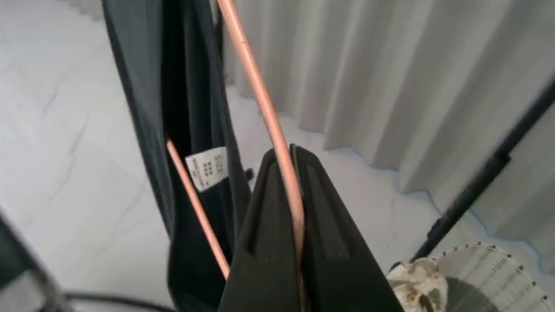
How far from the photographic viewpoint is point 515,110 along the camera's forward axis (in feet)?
3.527

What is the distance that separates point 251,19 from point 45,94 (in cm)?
119.6

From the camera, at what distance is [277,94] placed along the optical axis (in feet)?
5.635

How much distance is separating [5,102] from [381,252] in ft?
6.492

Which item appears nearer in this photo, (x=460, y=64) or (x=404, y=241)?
(x=460, y=64)

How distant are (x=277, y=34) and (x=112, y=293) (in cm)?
123.1

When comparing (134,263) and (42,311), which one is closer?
(42,311)

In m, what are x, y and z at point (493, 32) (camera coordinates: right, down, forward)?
(0.640, -0.367, 1.006)

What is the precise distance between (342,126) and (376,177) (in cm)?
28.5

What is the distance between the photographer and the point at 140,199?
133.4 cm

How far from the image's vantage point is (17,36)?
209.9 centimetres

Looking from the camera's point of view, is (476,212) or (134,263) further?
(476,212)

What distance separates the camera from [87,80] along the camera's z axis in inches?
72.91

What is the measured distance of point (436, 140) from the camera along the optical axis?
128.0 cm

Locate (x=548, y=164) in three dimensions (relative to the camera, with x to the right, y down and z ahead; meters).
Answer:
(0.896, 0.029, 1.119)

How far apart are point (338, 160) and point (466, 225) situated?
0.610 metres

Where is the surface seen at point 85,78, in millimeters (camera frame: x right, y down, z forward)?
(-1127, -457, 1866)

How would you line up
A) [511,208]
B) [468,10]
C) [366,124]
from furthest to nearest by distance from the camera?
1. [366,124]
2. [511,208]
3. [468,10]

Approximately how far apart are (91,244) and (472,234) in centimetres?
152.1

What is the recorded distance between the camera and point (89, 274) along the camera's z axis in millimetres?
1091

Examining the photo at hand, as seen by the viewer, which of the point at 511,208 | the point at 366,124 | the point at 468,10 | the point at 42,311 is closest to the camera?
the point at 42,311

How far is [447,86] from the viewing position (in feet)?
3.900

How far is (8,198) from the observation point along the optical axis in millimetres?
1255
